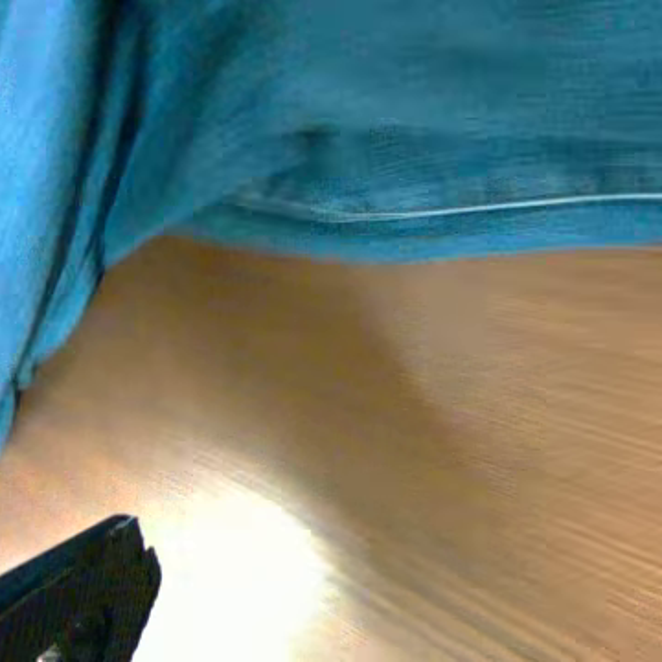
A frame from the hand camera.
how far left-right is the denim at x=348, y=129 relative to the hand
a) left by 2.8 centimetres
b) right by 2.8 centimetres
a
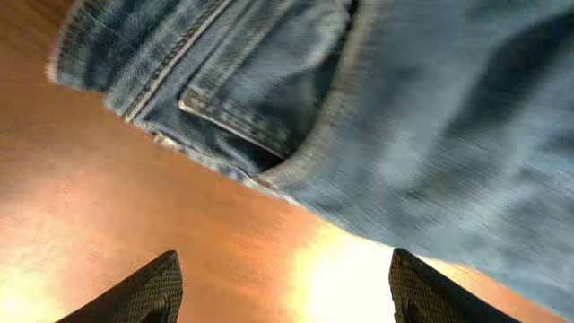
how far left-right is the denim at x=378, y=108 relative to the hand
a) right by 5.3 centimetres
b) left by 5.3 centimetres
a
